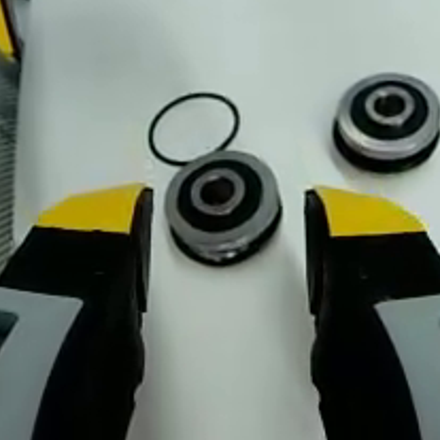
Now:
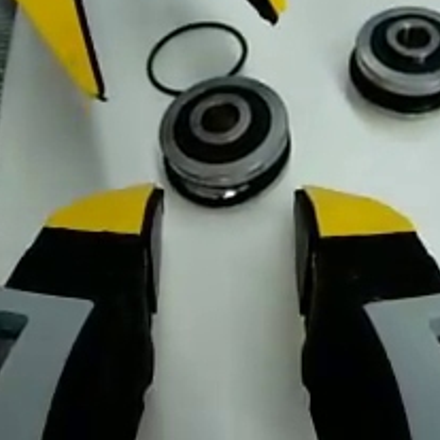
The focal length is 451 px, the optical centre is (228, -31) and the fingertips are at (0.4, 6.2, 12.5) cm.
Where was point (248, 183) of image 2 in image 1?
[247, 245]
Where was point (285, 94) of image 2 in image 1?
[273, 165]
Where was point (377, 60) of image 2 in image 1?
[357, 129]
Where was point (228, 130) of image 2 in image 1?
[225, 202]
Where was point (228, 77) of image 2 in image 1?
[223, 150]
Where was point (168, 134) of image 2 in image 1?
[172, 206]
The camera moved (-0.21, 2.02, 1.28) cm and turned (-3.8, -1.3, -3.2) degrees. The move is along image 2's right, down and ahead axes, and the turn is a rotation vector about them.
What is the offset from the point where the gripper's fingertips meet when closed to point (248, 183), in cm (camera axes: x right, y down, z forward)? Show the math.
Same point in image 1: (247, 245)
Lens distortion: too large to triangulate
Depth by eye: about 12.4 cm
Right of the camera: about 0.6 cm
Down from the camera: about 6.4 cm
Offset = (right, down, depth) - fingertips = (0.6, 6.4, 12.4) - (0.4, 6.2, 12.5) = (0.2, 0.2, -0.1) cm
If I closed now, would that point be between the fingertips? yes
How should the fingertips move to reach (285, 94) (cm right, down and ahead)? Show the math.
Same point in image 1: (273, 165)
Lens distortion: too large to triangulate
Depth by eye: about 16.4 cm
Right of the camera: about 2.2 cm
Down from the camera: about 4.7 cm
Offset = (right, down, depth) - fingertips = (2.2, 4.7, 16.4) - (0.4, 6.2, 12.5) = (1.8, -1.5, 3.9) cm
If I closed now, would that point be between the fingertips? no
